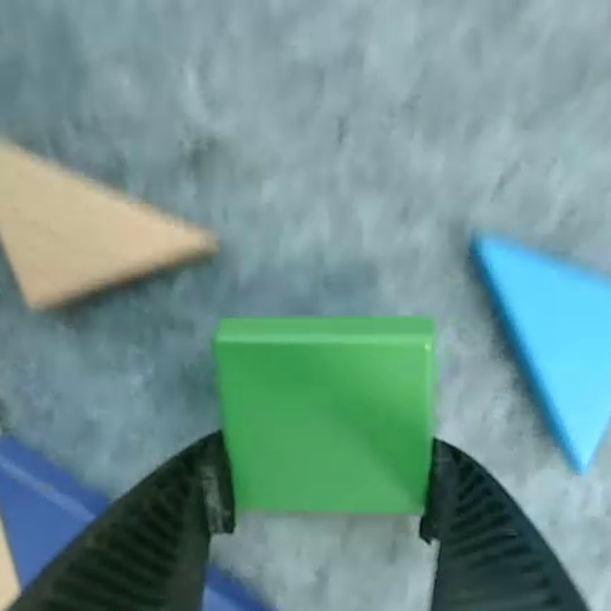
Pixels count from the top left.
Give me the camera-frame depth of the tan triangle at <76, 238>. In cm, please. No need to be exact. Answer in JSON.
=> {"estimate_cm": 11}
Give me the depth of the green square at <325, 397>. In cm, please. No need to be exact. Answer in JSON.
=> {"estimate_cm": 10}
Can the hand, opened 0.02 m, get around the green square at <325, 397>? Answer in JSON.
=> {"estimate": false}
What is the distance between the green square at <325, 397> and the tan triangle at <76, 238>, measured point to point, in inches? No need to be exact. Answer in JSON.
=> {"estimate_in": 2}
